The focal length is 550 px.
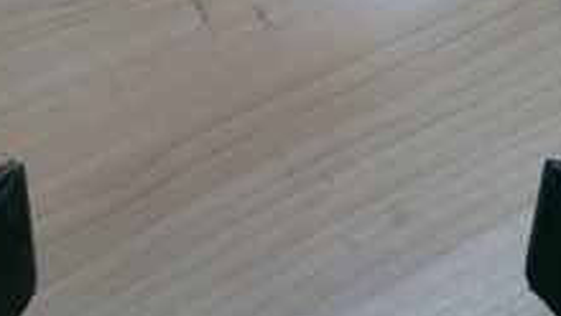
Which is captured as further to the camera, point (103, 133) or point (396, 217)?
point (103, 133)

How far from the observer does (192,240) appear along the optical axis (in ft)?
0.541

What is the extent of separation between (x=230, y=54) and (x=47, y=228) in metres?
0.091

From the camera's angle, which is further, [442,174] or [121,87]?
[121,87]

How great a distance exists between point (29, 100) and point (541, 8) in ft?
0.626

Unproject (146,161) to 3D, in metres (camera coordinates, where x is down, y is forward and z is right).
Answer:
(0.001, 0.183, -0.045)

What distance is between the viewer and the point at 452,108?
183mm

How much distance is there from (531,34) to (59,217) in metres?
0.170

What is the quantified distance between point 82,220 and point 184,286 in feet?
0.140

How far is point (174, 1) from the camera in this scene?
0.228 meters

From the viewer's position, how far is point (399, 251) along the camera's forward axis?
158mm

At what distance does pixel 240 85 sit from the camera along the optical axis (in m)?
0.198

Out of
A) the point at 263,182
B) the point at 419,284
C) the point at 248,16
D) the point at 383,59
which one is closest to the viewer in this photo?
the point at 419,284

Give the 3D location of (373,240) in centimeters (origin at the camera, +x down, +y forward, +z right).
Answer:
(2.3, 16.0, 2.6)

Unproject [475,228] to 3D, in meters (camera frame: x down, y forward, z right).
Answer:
(0.019, 0.160, 0.053)

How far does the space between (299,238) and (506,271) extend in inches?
2.16

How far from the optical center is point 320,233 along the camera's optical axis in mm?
163

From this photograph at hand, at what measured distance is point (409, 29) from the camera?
205 mm

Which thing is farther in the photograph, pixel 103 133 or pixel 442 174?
pixel 103 133

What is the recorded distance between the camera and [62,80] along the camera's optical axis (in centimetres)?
20.9

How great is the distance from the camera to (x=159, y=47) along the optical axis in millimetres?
213

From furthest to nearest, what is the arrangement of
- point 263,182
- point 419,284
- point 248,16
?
point 248,16 > point 263,182 > point 419,284

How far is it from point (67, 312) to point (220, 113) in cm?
8.2
